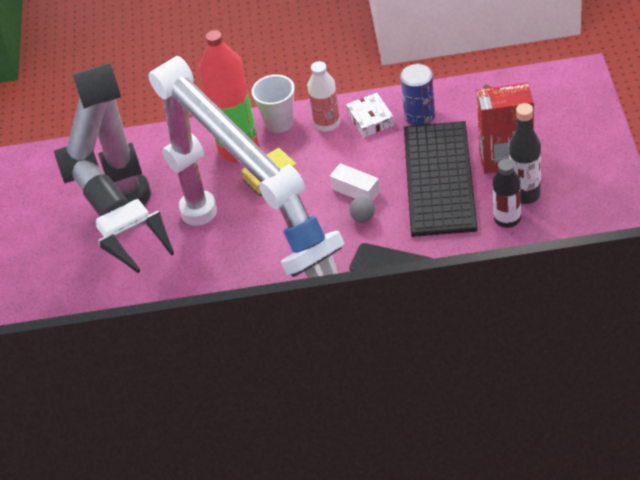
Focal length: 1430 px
At what distance from the camera does the block at (354, 183) appear (metres)?
about 2.86 meters
Compute the depth of the point at (514, 59) in camera coordinates. Use metres.
about 4.24 meters
Find the depth of the point at (110, 405). Use metres.
about 2.54 meters
What's the distance to the point at (33, 95) from the camera position (metres)?
about 4.38 meters
How far is the box at (499, 121) from me, looking through this camera (metres)?
about 2.79 meters
Tell me the distance between the camera and the bottle at (506, 195). Use metres.
about 2.72 meters
Can you tell how far the point at (632, 178) is from the camera (metres)?
about 2.84 meters
